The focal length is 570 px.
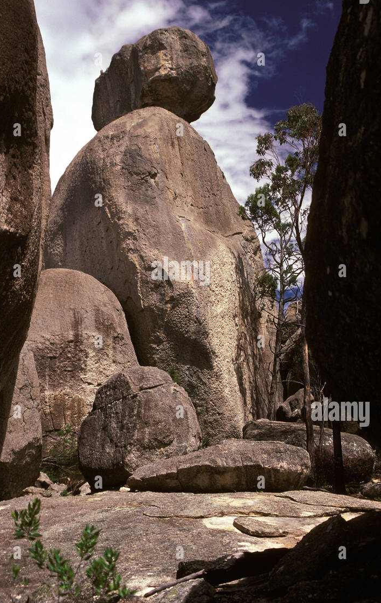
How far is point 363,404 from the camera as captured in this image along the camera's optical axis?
331 cm

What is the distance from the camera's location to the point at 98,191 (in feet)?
49.5

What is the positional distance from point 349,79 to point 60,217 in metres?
14.3

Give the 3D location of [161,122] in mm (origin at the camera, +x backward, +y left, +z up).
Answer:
(-16179, 818, 5081)

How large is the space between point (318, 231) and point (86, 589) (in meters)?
2.37

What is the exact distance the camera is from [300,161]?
51.6ft

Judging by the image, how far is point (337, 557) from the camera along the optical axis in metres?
3.31

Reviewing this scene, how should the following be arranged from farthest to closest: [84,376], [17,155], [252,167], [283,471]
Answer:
[252,167]
[84,376]
[283,471]
[17,155]

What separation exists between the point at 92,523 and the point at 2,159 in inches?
133

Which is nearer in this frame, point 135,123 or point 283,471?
point 283,471

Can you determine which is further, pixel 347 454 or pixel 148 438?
pixel 347 454

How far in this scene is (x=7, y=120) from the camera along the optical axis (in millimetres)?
4761

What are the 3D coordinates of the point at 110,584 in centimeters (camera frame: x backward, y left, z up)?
(-293, 41, -145)

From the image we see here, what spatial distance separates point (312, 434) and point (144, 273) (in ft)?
17.2

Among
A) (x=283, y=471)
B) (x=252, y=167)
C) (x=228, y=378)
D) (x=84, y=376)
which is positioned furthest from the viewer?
(x=252, y=167)

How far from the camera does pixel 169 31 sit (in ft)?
58.4

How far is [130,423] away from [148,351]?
181 inches

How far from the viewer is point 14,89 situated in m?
4.73

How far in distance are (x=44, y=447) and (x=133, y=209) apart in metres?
6.39

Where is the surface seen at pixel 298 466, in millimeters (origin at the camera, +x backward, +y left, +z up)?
(-7888, -1488, -2266)

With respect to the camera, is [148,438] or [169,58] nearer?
[148,438]

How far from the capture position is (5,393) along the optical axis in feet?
24.6

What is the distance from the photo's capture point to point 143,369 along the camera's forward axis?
32.0 feet
